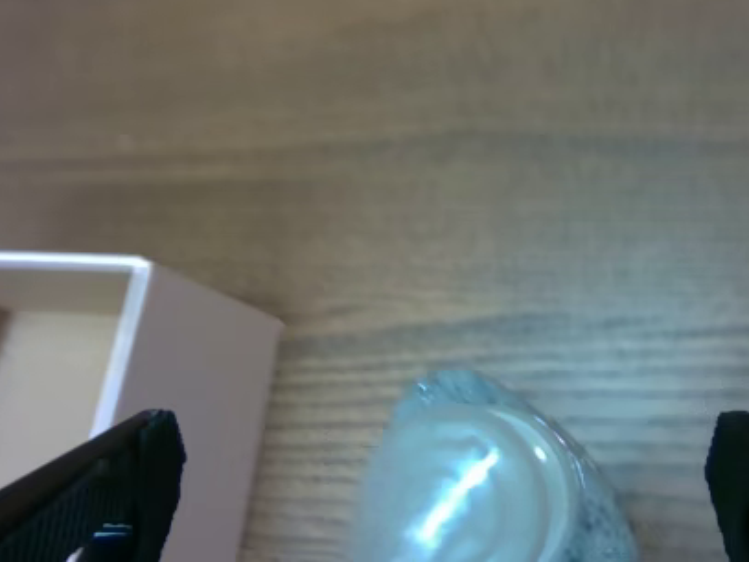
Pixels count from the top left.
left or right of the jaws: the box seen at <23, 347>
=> Left
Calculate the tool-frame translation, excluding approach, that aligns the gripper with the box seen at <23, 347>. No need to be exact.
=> Left: 10 inches, then down: 5 inches
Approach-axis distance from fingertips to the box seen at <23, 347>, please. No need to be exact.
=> 8 inches
